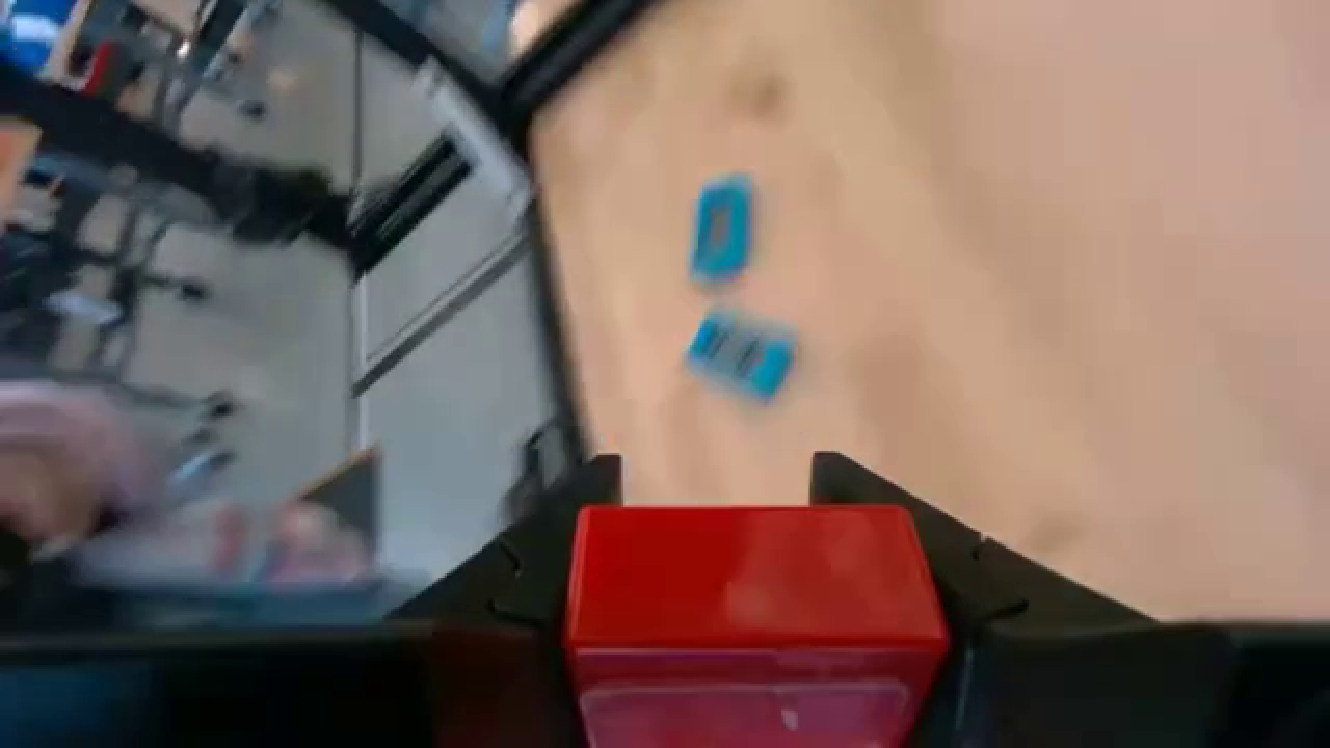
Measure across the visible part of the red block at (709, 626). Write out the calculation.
Physical size ~ 3.4 cm
Edge pixels: (566, 626), (944, 626)
Apparent size = 944 - 566 = 378 px
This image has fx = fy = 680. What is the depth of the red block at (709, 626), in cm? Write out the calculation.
Depth = focal length * physical size / apparent size = 680 * 3.4 / 378 = 6.1 cm
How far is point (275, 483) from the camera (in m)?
2.688
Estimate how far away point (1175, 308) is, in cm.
28.8
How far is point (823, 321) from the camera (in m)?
0.395
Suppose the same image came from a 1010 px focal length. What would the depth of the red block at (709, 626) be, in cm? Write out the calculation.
Depth = focal length * physical size / apparent size = 1010 * 3.4 / 378 = 9.1 cm
